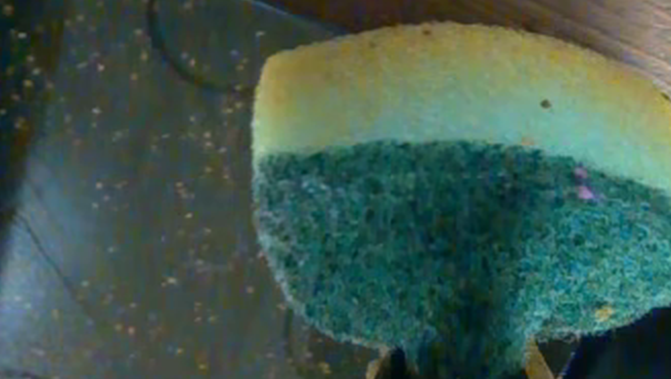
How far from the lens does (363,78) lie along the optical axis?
71 mm

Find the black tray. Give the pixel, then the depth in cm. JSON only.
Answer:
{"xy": [27, 224], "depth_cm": 19.3}

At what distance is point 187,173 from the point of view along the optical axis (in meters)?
0.181

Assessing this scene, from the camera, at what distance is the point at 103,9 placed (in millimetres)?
167

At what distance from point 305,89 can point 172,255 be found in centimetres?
12.7

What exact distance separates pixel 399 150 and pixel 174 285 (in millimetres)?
140

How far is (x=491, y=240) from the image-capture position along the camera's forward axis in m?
0.072

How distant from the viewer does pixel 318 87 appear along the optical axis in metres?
0.073

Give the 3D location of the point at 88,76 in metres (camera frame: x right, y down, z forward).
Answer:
(-0.059, -0.028, 0.174)

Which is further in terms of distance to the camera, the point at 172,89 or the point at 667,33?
the point at 172,89

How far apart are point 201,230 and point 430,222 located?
124 millimetres

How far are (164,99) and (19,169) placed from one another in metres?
0.043

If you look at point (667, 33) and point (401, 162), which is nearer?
point (401, 162)

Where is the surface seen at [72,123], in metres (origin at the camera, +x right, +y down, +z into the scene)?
(-0.065, -0.017, 0.180)

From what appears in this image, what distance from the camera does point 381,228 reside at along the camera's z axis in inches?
2.89

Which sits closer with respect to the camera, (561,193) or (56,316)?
(561,193)

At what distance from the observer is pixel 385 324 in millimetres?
81

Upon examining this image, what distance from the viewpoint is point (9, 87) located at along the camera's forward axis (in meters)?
0.177
